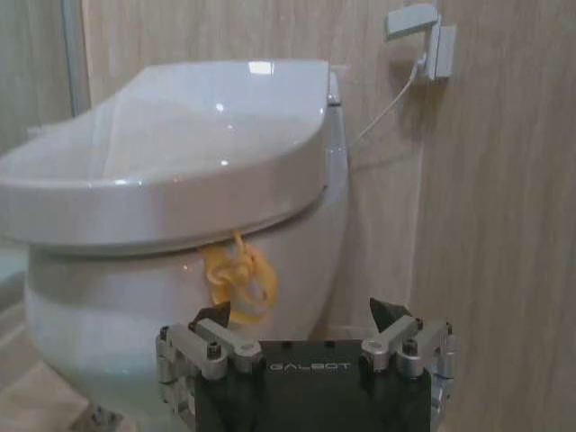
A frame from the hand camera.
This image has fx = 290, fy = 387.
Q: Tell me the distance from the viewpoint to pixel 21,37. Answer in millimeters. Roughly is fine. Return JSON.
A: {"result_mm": 742}
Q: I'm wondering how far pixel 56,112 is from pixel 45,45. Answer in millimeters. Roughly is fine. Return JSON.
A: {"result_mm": 129}
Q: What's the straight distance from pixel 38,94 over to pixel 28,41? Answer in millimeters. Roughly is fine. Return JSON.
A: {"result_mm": 97}
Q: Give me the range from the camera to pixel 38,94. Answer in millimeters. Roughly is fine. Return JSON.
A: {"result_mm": 782}
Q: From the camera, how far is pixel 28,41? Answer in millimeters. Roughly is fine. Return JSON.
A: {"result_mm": 753}
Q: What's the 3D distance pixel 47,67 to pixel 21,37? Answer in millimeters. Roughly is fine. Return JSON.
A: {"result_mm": 65}
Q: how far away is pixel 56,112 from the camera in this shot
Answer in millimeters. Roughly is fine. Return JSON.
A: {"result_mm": 809}
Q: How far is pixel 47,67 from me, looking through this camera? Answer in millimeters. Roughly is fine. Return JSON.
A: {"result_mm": 779}
